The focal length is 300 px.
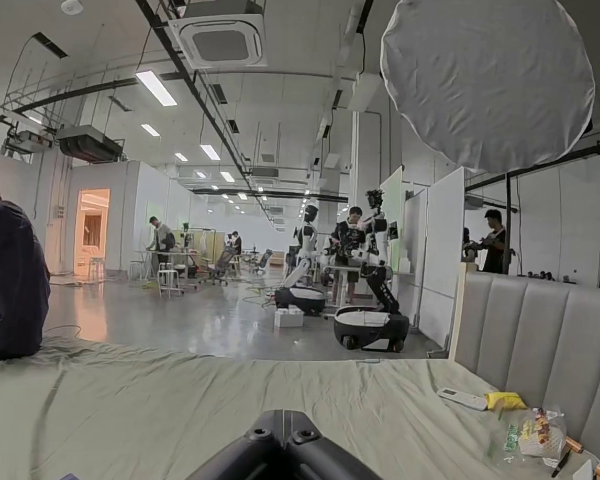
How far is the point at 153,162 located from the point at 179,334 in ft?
20.405

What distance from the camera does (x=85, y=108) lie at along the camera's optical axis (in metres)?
5.745

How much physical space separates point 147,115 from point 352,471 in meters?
8.365

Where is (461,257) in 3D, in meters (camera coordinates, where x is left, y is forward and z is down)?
(-1.445, 2.422, 0.117)

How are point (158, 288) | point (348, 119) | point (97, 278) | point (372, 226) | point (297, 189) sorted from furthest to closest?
1. point (297, 189)
2. point (348, 119)
3. point (97, 278)
4. point (158, 288)
5. point (372, 226)

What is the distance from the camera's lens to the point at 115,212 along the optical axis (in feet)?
21.040

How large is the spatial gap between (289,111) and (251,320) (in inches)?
217.81

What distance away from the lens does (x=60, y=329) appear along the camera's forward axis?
8.000 feet

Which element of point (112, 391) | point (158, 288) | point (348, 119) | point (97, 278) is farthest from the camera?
point (348, 119)

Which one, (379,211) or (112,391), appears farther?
(379,211)

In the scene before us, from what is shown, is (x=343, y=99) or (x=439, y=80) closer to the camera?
(x=439, y=80)

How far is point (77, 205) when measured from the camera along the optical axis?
6275mm

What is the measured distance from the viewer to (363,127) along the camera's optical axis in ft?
20.373

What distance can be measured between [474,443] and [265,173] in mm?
7558

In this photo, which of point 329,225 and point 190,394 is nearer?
point 190,394

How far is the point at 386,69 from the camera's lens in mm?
1068

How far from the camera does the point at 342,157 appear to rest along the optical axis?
7.354 m

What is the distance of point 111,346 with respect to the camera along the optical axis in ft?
2.924

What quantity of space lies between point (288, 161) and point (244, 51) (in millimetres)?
4687

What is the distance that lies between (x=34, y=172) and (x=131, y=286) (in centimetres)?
420.5

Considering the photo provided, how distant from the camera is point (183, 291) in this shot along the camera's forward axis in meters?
5.288

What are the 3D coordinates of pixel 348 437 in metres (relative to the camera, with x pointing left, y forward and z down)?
(-0.106, 0.509, 0.396)

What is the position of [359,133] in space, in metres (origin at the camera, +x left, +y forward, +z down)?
(-1.299, 6.200, -2.344)
